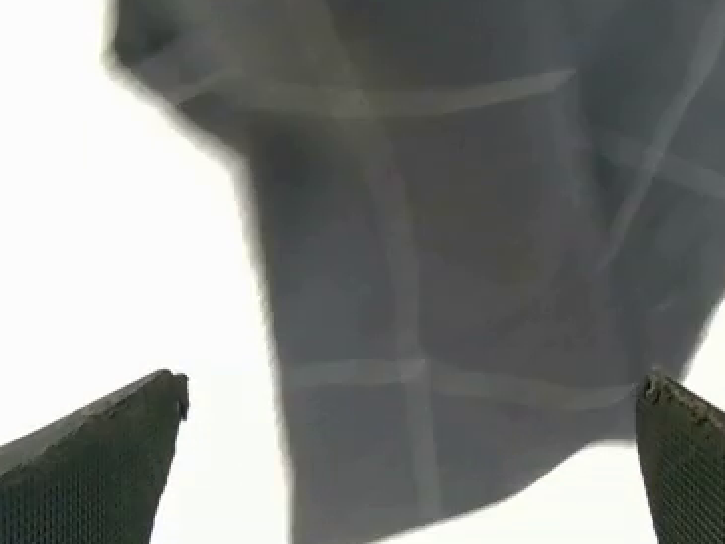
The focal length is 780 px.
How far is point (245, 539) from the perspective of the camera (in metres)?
0.32

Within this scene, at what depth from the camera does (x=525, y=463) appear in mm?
303

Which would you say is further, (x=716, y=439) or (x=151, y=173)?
(x=151, y=173)

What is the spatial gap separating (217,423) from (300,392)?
3.5 cm

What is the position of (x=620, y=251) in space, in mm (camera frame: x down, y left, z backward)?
(-8, -96, -284)

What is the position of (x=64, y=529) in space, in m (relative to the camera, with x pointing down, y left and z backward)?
(0.035, 0.041, -0.109)

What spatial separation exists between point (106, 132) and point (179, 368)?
8.9cm

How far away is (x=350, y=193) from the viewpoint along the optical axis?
26.8 cm

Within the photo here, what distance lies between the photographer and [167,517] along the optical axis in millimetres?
312

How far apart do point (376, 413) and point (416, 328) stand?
3.7cm

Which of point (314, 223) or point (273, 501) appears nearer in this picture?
point (314, 223)

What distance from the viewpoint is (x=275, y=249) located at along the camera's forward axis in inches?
11.32

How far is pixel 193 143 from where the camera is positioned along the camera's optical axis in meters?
0.28

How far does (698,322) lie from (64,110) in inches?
9.68

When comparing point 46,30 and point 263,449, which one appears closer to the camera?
point 46,30

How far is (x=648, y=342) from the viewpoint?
11.48 inches

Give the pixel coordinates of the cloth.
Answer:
(473, 157)

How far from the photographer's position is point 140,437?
136 millimetres
